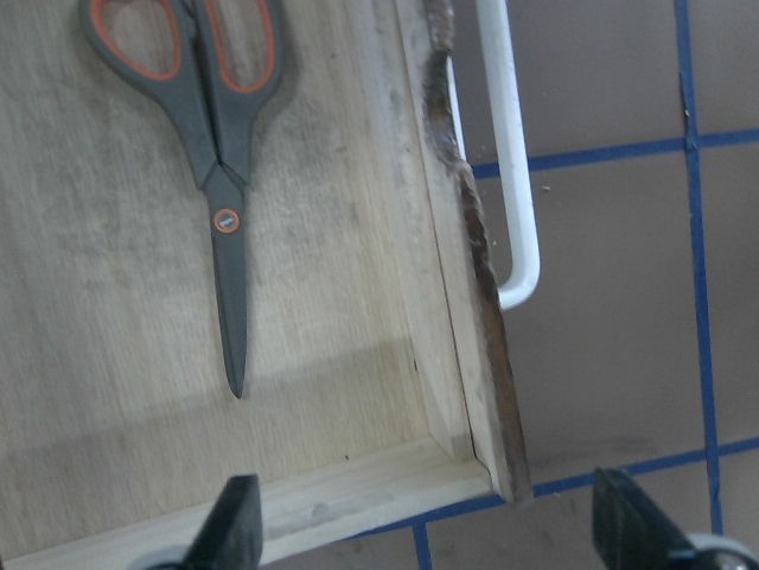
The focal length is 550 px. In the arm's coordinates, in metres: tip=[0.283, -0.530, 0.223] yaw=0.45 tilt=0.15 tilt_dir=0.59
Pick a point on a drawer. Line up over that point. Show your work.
Drawer: at (375, 416)
Spot straight below the gripper: (375, 389)
Error right in the picture ~ -0.001 m
Error up in the picture ~ -0.013 m
Picture right, in the arm's axes = (cos(yaw), sin(yaw)) = (cos(0.45), sin(0.45)) = (0.900, 0.435)
Picture up, in the arm's axes = (-sin(yaw), cos(yaw)) = (-0.435, 0.900)
Move = error right * picture right + error up * picture up = -0.001 * (0.900, 0.435) + (-0.013) * (-0.435, 0.900) = (0.005, -0.012) m
Goal = tip + move = (0.283, -0.530) + (0.005, -0.012) = (0.288, -0.542) m
Length of the move = sqrt(0.005**2 + (-0.012)**2) = 0.013 m
Already lined up (within 0.02 m)? 0.013 < 0.02, so yes
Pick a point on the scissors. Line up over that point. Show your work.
Scissors: at (211, 109)
Spot straight below the gripper: (375, 389)
Error right in the picture ~ -0.068 m
Error up in the picture ~ 0.128 m
Picture right, in the arm's axes = (cos(yaw), sin(yaw)) = (cos(0.45), sin(0.45)) = (0.900, 0.435)
Picture up, in the arm's axes = (-sin(yaw), cos(yaw)) = (-0.435, 0.900)
Move = error right * picture right + error up * picture up = -0.068 * (0.900, 0.435) + 0.128 * (-0.435, 0.900) = (-0.117, 0.086) m
Goal = tip + move = (0.283, -0.530) + (-0.117, 0.086) = (0.166, -0.444) m
Length of the move = sqrt((-0.117)**2 + 0.086**2) = 0.145 m
Already lined up (within 0.02 m)? 0.145 >= 0.02, so no
